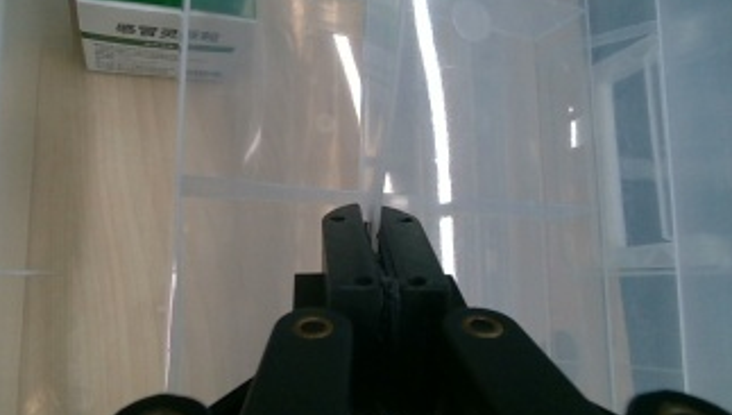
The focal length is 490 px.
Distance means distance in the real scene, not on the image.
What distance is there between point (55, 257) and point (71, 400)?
7.4 centimetres

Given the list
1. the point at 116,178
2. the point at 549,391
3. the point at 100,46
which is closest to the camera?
the point at 549,391

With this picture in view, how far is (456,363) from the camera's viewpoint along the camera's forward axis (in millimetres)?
69

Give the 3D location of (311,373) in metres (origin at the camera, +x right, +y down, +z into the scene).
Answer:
(-0.007, 0.021, 0.062)

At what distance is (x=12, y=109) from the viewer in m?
0.240

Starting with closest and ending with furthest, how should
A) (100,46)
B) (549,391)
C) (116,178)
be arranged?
(549,391) < (100,46) < (116,178)

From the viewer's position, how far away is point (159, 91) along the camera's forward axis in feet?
0.909

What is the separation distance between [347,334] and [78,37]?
0.883 feet

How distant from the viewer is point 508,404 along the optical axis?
0.191 feet

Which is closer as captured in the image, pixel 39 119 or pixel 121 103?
pixel 39 119

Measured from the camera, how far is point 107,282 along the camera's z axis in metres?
0.253

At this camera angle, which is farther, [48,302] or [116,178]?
[116,178]

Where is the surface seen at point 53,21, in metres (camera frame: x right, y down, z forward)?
(-0.170, -0.101, 0.254)

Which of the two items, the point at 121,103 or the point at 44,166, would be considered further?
the point at 121,103

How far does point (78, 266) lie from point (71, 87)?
0.319 feet

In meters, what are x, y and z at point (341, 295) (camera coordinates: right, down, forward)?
(-0.004, 0.014, 0.080)

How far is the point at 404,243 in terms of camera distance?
96 millimetres

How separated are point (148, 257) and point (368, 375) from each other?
0.221 meters

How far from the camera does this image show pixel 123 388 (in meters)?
0.252

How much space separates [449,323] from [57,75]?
10.48 inches

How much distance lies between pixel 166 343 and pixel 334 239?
20.8 cm

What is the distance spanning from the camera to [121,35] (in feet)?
0.727

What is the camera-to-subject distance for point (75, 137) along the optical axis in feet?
0.830
